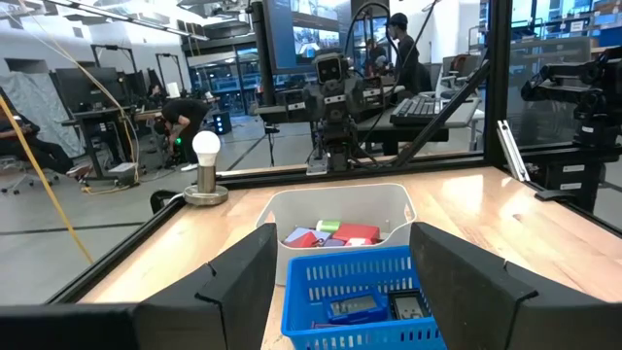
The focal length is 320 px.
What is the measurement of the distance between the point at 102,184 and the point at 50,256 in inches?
70.20

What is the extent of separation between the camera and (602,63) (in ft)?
2.144

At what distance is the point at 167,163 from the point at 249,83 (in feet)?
5.663

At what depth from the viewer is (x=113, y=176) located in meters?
3.814

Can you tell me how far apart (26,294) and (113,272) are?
2105 mm

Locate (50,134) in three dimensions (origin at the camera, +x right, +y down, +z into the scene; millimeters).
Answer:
(-3371, -560, 3986)

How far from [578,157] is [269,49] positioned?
3.084ft

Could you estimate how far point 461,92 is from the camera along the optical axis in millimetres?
689

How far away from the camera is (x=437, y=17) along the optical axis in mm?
4386

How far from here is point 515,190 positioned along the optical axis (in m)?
0.584

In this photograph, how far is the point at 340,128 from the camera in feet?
2.397

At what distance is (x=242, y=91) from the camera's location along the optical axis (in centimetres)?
493.2

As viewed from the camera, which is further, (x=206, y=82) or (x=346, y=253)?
(x=206, y=82)

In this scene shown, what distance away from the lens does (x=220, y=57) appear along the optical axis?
4801 millimetres

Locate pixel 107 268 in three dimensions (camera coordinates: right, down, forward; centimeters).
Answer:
(-31.3, 13.7, 47.3)

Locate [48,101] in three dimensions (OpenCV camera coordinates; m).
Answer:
(-3.409, -0.987, 4.001)

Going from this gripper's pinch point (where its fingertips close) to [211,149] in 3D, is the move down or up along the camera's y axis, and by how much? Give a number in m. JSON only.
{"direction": "up", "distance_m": 0.082}

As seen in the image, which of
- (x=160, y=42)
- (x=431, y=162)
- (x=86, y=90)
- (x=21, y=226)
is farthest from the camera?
(x=160, y=42)

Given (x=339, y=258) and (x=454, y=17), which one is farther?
(x=454, y=17)

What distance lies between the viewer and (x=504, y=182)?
2.051 feet

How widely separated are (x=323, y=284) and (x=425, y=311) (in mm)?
109

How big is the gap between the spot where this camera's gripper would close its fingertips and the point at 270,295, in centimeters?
3.2

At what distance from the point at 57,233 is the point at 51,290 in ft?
3.498

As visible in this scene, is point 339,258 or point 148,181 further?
point 148,181

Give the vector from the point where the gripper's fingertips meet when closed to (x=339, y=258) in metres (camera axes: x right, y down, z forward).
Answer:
(0.019, 0.068, 0.236)

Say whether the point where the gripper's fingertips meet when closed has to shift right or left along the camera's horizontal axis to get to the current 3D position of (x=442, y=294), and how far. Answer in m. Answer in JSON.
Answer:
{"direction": "right", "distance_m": 0.025}

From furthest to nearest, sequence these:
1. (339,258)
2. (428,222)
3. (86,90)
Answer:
(86,90) > (428,222) > (339,258)
